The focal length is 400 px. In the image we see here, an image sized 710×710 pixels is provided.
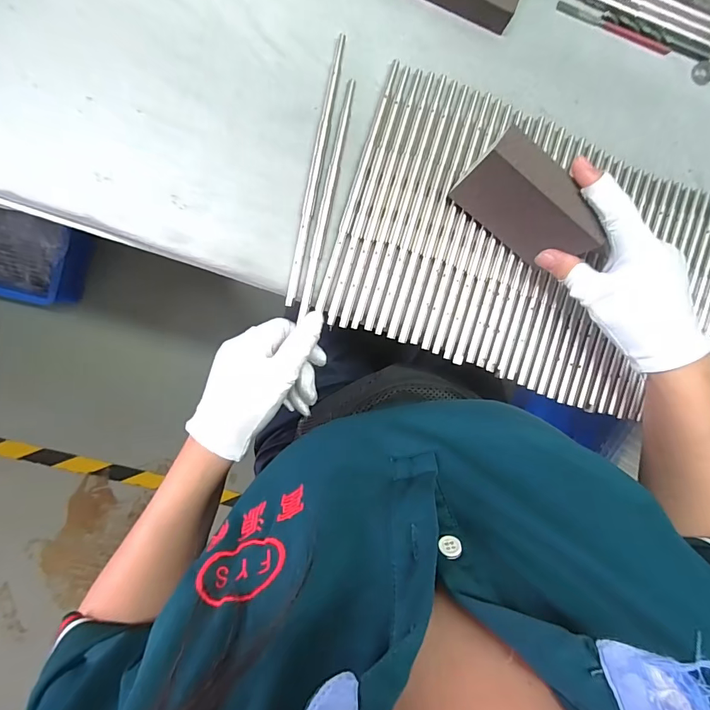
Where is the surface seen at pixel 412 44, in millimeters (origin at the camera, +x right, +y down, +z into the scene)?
(47, -249, 316)

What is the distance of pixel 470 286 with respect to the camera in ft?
1.08

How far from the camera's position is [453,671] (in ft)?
0.49

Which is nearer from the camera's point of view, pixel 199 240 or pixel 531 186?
pixel 531 186

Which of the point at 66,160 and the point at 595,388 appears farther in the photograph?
the point at 595,388

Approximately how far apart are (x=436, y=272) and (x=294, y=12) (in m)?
0.23

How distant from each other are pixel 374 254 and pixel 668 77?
0.31 m

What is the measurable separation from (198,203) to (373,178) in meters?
0.14

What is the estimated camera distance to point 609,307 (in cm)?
27.2

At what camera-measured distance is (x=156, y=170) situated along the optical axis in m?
0.31

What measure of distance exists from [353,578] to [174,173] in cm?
30.1

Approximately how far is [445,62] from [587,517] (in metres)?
0.34

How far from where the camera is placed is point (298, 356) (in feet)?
0.98

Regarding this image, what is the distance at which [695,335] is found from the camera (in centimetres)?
26.4

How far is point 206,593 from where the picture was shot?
0.20m

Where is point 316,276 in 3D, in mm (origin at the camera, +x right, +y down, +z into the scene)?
(-30, -63, 321)

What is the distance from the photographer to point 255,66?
31.0cm

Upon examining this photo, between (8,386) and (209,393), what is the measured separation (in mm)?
1220

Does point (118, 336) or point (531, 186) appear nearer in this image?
point (531, 186)

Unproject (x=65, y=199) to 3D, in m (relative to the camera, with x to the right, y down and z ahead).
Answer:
(-0.209, -0.114, 0.304)

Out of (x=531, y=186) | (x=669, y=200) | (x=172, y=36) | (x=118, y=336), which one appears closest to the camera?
(x=531, y=186)

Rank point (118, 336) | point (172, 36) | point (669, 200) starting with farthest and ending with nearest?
point (118, 336)
point (669, 200)
point (172, 36)

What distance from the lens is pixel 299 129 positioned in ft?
1.03
